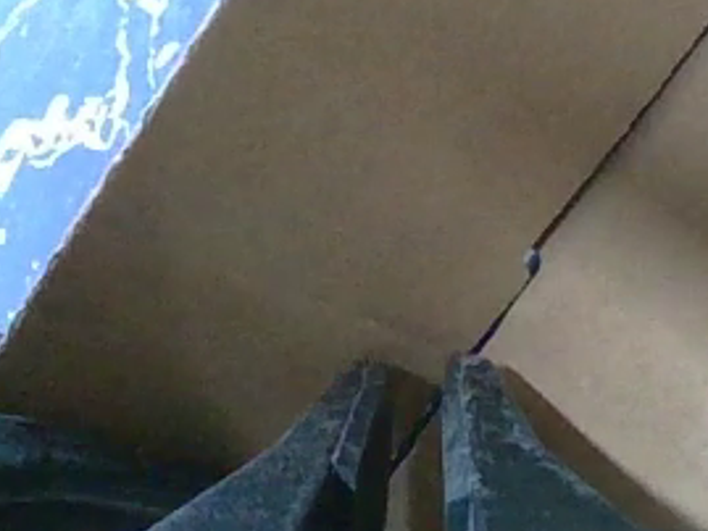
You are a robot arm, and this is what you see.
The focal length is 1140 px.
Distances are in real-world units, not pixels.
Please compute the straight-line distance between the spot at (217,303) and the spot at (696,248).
5.8 centimeters
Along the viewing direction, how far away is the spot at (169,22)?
25.3 centimeters
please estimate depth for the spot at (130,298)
13.0 centimeters
